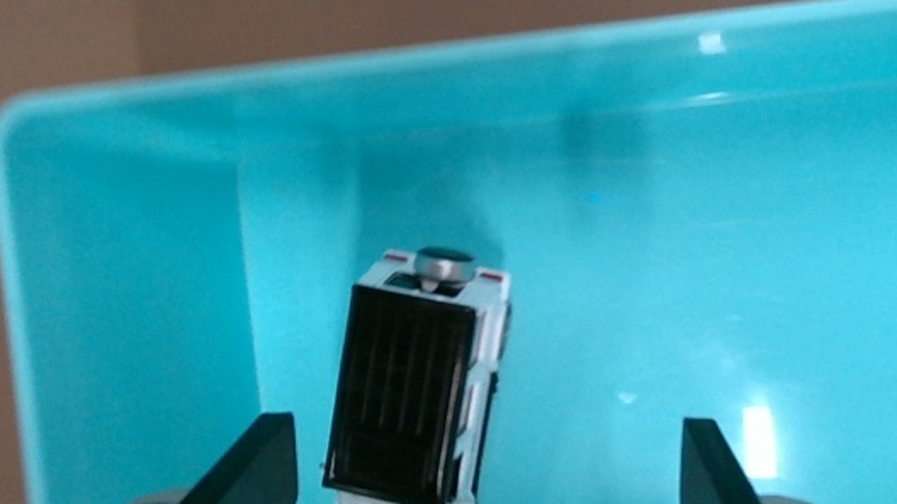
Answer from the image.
alignment move for the bin @ column 806, row 107? Right: 10.2 centimetres; up: 8.1 centimetres.
Along the tool's pointing axis, how far past the tip is the jeep @ column 406, row 413? 2.0 centimetres.
Does the ray from the fingers go within 1.3 centimetres of the jeep @ column 406, row 413? No.
What is the depth value of the bin @ column 806, row 107? 22.2 centimetres.
